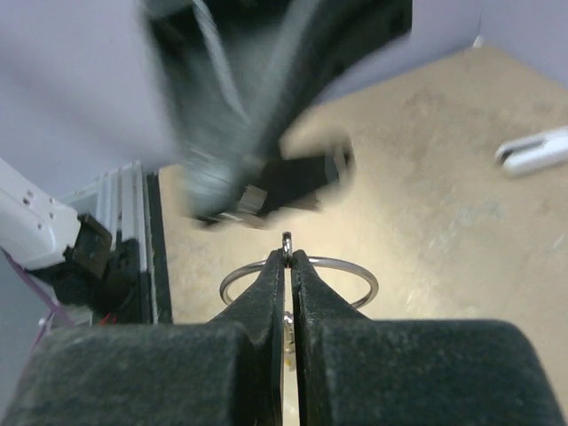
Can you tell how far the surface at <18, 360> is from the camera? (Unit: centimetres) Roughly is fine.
48 cm
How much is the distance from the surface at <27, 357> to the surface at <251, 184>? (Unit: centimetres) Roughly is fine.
55 cm
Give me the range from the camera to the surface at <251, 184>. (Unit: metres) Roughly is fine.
0.11 m
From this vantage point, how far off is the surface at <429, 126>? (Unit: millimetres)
584 mm
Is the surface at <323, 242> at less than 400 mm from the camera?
No
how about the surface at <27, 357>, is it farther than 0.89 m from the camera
No
